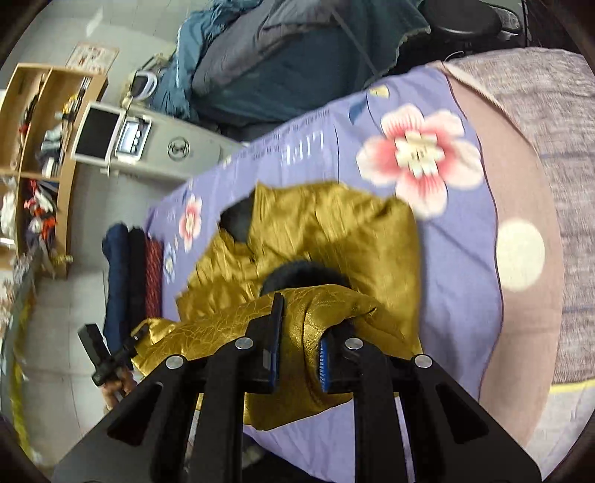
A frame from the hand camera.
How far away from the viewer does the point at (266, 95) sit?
0.954 m
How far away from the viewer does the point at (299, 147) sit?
0.372 m
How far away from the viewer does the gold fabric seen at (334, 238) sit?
0.267 m
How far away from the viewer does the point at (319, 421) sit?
0.271 m
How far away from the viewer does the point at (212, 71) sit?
0.885 m
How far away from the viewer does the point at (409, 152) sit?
0.228 m
